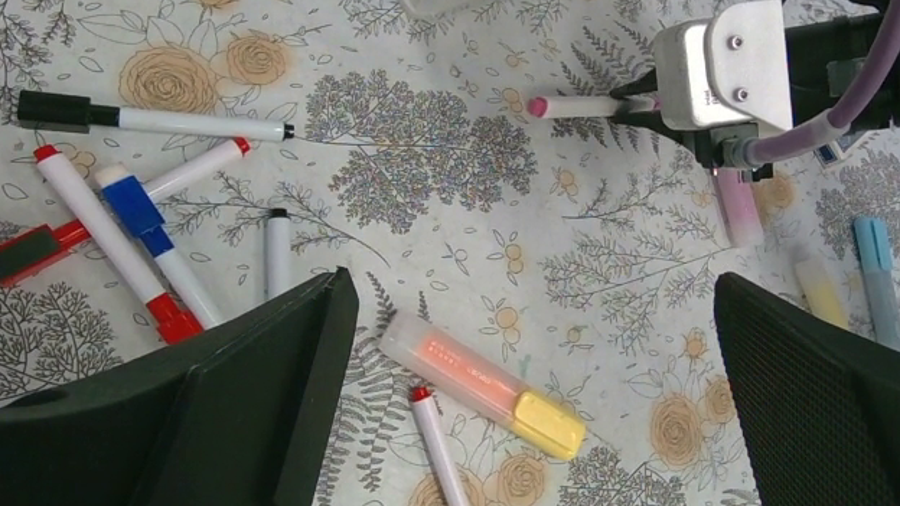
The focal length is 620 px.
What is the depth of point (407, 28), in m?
0.353
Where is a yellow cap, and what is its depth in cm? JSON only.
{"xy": [547, 424], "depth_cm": 31.1}
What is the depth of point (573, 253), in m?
0.367
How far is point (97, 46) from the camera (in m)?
0.273
